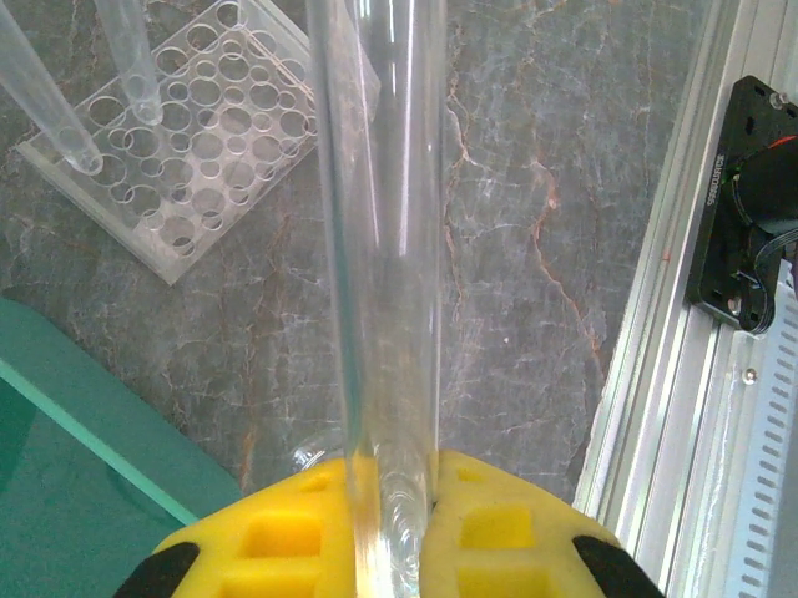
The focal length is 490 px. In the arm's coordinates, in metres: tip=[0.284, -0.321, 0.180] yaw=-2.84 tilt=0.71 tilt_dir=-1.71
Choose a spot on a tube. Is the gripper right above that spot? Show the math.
Tube: at (26, 80)
Going straight down, the gripper lands at: (290, 425)
Gap right in the picture ~ -0.102 m
Gap up in the picture ~ 0.123 m
Picture right, in the arm's axes = (cos(yaw), sin(yaw)) = (cos(-2.84), sin(-2.84)) = (-0.955, -0.297)
Picture up, in the arm's axes = (-sin(yaw), cos(yaw)) = (0.297, -0.955)
Move = gap right * picture right + gap up * picture up = -0.102 * (-0.955, -0.297) + 0.123 * (0.297, -0.955) = (0.134, -0.087) m
Goal = tip + move = (0.284, -0.321) + (0.134, -0.087) = (0.418, -0.408) m
Distance to move = sqrt(0.134**2 + (-0.087)**2) = 0.160 m
Lined up (within 0.02 m)? 0.160 >= 0.02, so no
